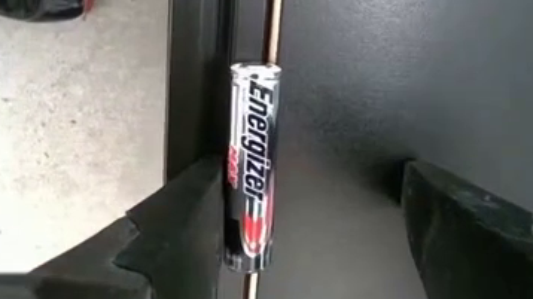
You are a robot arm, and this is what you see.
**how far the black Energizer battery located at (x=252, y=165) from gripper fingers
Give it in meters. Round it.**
roughly 0.02 m

